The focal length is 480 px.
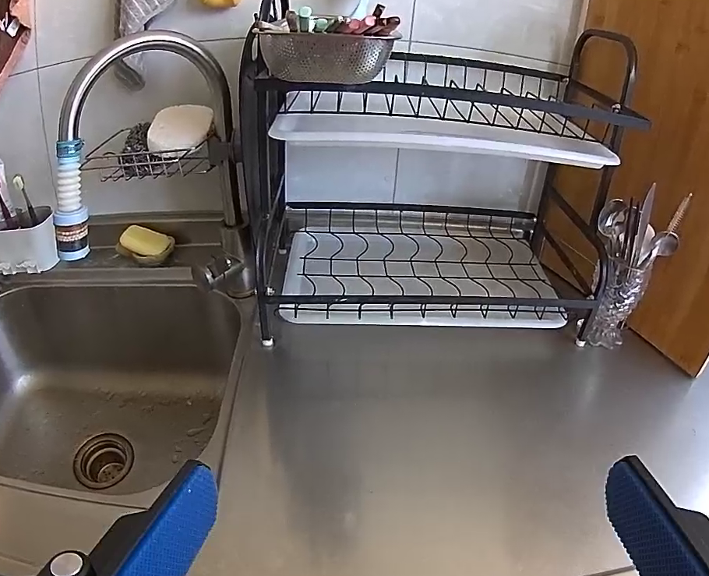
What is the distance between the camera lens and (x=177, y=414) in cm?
76.7

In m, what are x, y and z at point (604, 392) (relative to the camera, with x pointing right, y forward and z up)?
(0.300, 0.514, -0.124)

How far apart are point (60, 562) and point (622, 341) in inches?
26.92

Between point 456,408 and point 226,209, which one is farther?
point 226,209

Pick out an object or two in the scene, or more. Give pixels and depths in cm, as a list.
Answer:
- black dish rack [430, 200]: 75.4 cm
- steel sink [63, 372]: 78.7 cm

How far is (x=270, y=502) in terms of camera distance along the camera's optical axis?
0.40 m

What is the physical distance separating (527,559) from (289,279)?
439 mm

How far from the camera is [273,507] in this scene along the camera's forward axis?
0.39m

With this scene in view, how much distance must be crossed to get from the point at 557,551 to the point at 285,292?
0.43 meters

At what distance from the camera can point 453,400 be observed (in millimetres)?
504

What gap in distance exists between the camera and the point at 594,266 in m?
0.60

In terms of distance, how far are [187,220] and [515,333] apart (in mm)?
540

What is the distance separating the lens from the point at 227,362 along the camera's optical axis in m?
0.76

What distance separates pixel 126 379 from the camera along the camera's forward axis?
79.5cm

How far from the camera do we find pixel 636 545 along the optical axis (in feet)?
0.27

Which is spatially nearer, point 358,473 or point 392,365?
point 358,473

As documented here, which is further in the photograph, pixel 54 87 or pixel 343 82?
pixel 54 87

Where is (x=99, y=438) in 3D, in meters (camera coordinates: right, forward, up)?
(-0.446, 0.712, -0.244)
